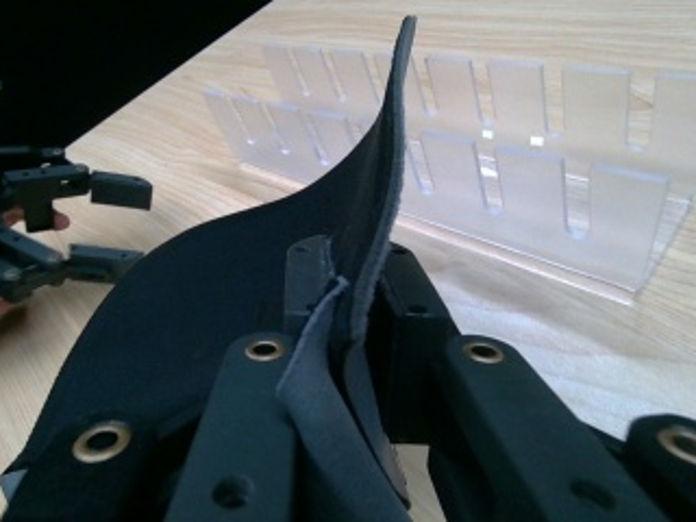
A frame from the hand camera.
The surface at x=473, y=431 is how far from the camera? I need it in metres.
Approximately 0.064 metres
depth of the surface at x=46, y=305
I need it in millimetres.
Approximately 332 millimetres
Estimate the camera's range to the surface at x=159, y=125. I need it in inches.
Approximately 19.0 inches
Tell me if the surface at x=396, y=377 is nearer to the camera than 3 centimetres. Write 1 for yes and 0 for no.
0
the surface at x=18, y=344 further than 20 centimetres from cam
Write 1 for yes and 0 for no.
1
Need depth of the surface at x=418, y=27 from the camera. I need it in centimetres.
Approximately 46.5 centimetres
